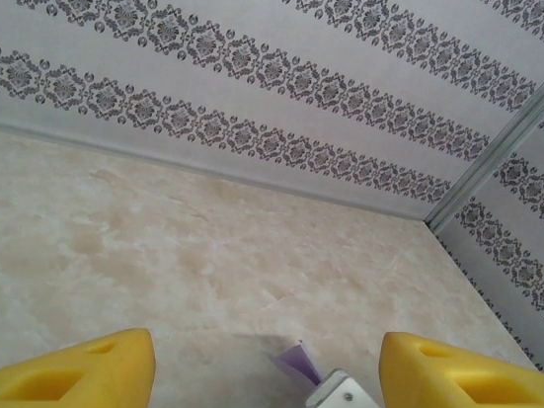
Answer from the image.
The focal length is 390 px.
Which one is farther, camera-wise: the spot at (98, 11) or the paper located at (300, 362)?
the spot at (98, 11)
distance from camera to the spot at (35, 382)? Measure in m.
0.070 m
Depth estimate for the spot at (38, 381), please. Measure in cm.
7.0 cm
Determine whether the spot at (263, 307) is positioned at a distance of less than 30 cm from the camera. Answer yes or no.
no
